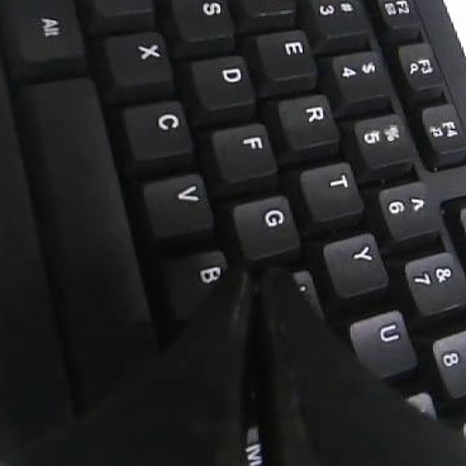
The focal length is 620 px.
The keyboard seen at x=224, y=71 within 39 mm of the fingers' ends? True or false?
False
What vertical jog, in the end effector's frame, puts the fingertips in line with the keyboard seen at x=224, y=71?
Up: 42 mm
